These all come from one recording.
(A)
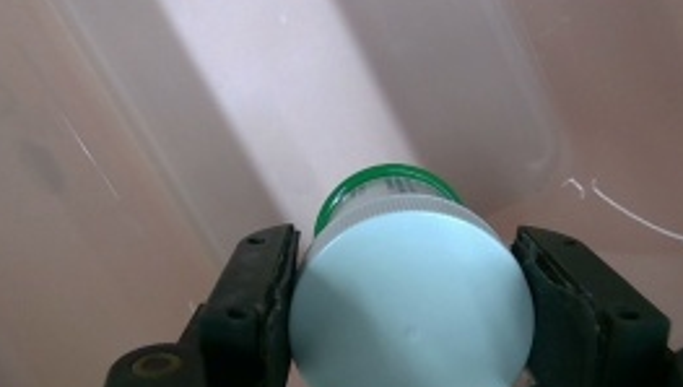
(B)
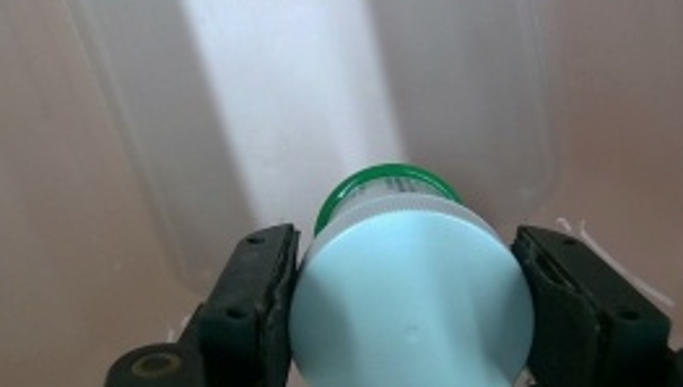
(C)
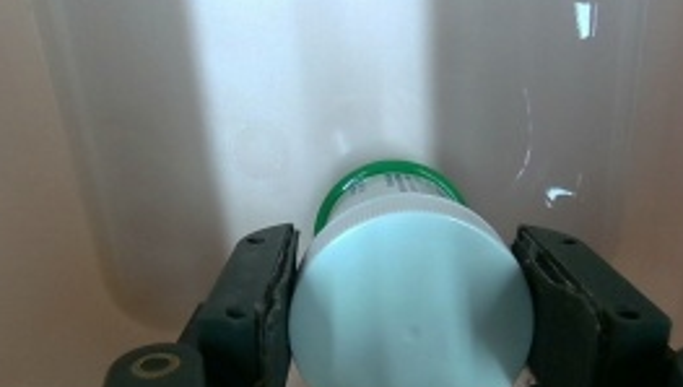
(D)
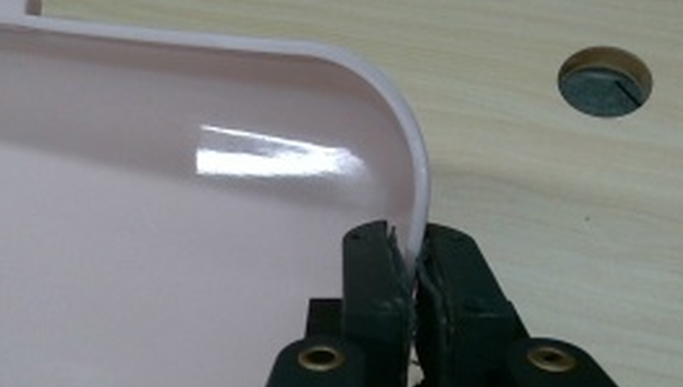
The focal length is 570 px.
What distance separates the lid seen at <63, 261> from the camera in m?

0.197

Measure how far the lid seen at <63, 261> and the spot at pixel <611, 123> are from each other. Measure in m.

0.270

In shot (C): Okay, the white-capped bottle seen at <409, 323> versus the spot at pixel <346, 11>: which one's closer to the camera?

white-capped bottle seen at <409, 323>

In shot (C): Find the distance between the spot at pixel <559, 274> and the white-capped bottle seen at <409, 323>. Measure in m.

0.024

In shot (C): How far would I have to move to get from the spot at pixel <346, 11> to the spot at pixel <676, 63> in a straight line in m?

0.083

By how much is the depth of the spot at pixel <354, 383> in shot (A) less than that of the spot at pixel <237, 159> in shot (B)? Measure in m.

0.110

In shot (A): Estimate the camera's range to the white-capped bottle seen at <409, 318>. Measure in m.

0.081

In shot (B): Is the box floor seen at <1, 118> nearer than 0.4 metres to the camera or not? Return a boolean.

true

